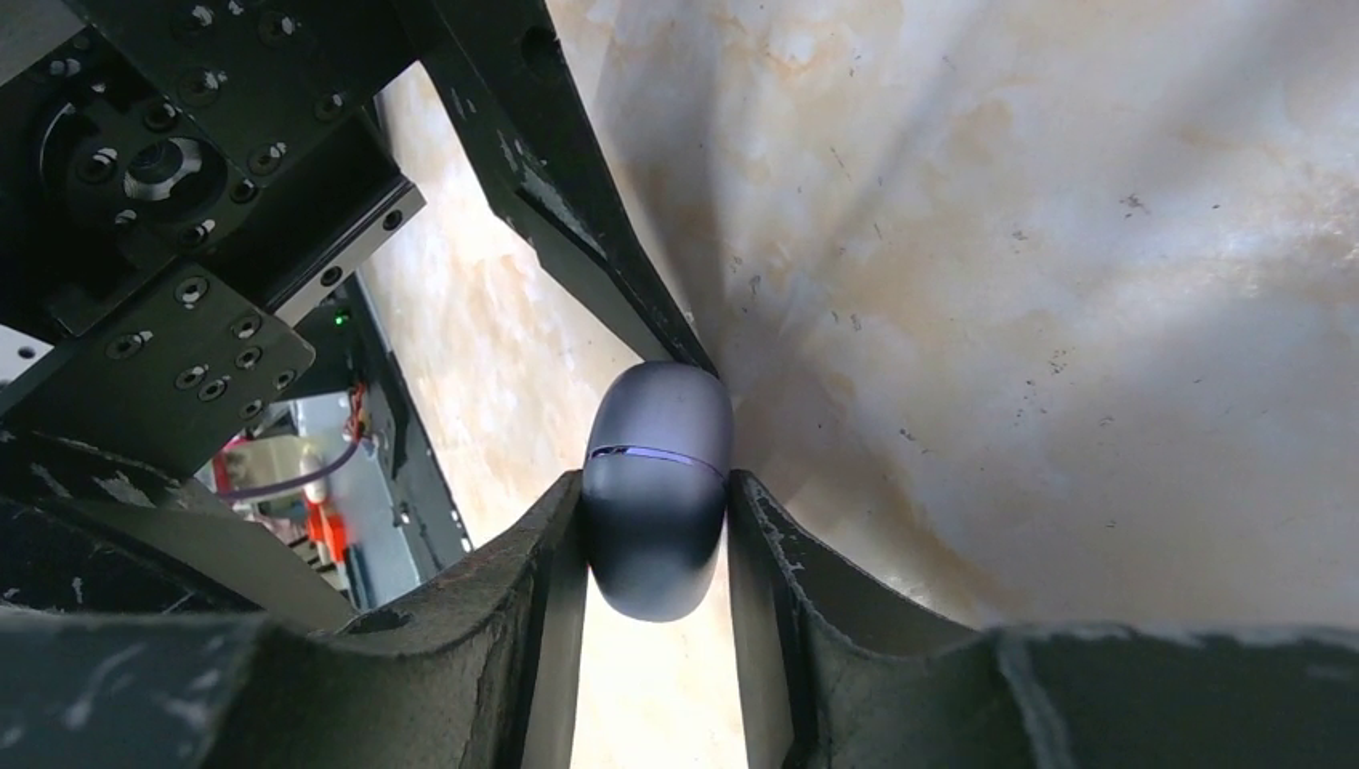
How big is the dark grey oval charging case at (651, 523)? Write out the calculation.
Real size ≈ 5.0 cm
Opposite edges: (643, 621), (665, 361)
Size in pixels = √((665 − 643)² + (621 − 361)²) = 261 px
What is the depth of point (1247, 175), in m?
0.077
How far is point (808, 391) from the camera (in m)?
0.141
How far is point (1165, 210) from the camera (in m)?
0.084
